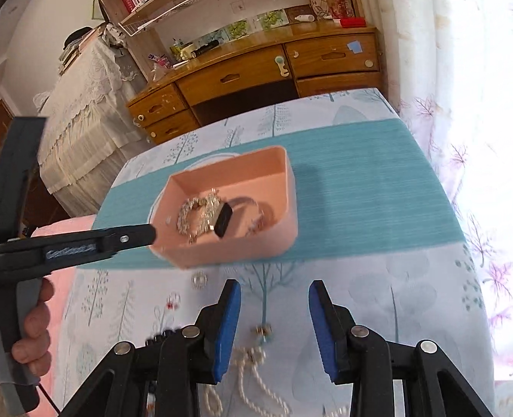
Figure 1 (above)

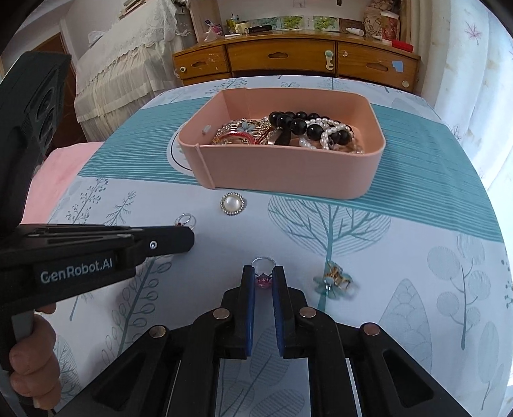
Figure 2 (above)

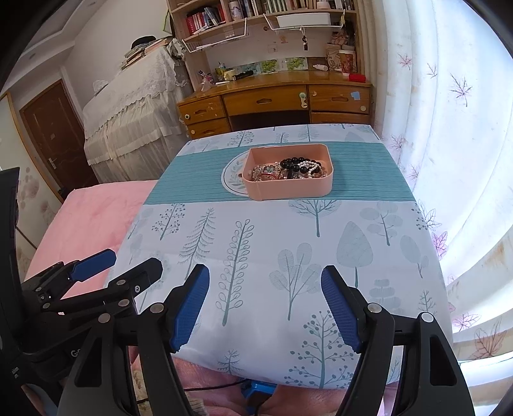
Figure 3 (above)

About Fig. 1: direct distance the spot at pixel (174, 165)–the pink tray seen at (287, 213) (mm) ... 261
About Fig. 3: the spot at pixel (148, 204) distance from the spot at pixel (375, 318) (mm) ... 479
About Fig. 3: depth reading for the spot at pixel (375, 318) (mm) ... 62
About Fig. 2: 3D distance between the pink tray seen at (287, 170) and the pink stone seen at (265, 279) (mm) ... 86
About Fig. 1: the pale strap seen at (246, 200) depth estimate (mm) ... 295
